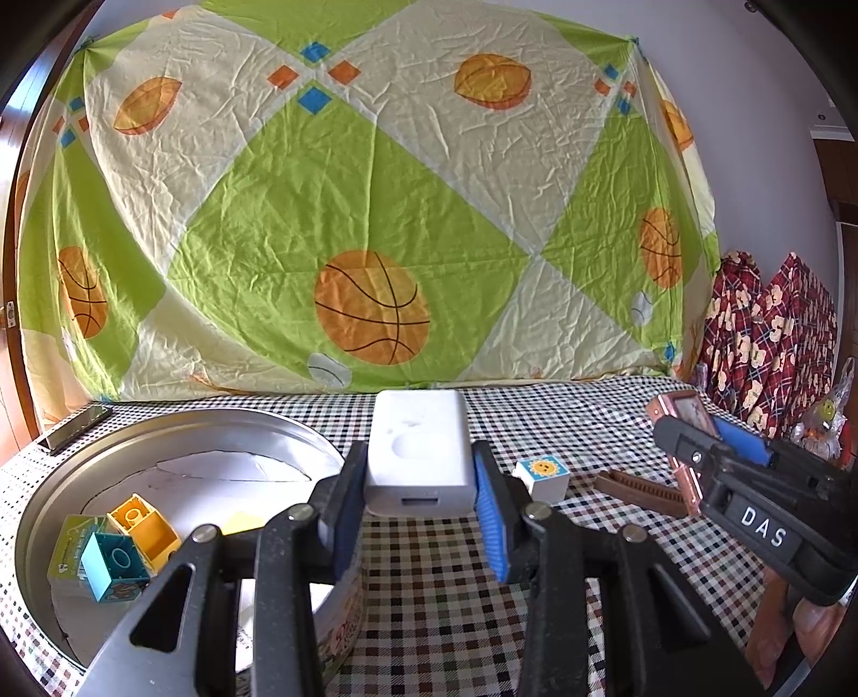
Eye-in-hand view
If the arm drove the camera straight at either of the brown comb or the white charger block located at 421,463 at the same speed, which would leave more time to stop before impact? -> the brown comb
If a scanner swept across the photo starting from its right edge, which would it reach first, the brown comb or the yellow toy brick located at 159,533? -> the brown comb
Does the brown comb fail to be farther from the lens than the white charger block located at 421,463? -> no
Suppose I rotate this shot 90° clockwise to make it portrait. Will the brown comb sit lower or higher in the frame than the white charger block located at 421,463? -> lower
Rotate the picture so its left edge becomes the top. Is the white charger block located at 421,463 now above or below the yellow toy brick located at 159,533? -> below
